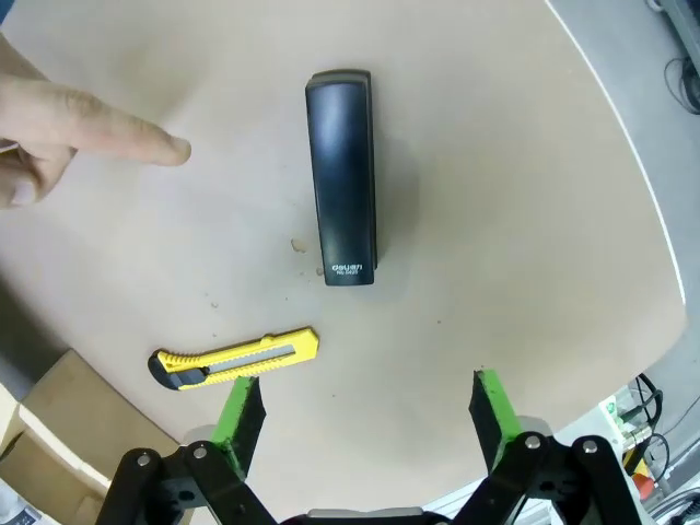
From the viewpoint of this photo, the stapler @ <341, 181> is 187 mm away.
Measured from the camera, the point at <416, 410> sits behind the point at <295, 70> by 99 mm.
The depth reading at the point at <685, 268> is 1126 mm.
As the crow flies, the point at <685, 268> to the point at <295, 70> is 1604 mm.
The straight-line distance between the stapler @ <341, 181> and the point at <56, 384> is 294 mm.
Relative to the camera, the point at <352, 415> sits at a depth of 309 mm.
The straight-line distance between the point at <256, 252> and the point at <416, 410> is 178 mm.
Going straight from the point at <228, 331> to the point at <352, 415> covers 121 mm.
